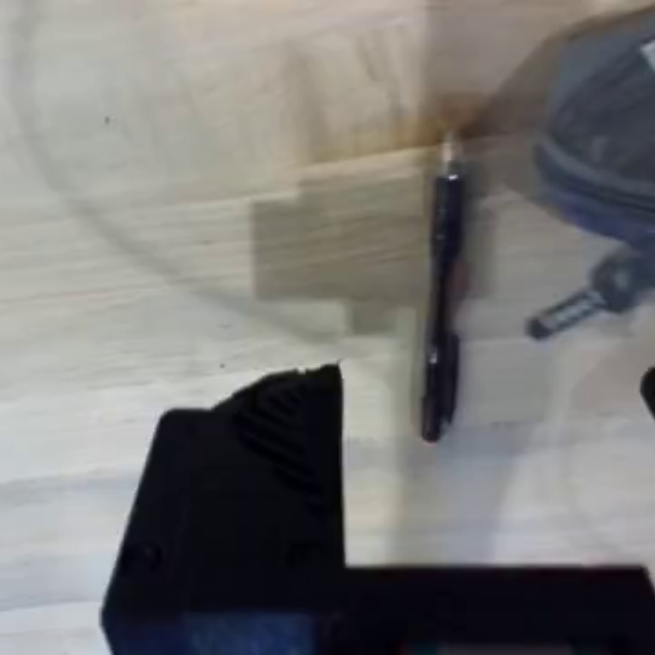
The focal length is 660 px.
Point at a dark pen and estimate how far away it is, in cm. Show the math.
Position in the image: (448, 272)
Endpoints: (438, 439), (453, 136)
Size in pixels = √((453 − 438)² + (439 − 136)²) = 303 px
Real size ≈ 14.0 cm
Distance from the camera = focal length × real size ÷ size in pixels = 660 × 14.0 ÷ 303 = 30.5 cm
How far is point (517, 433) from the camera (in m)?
0.325
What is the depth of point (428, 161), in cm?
26.8
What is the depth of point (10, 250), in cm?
28.8
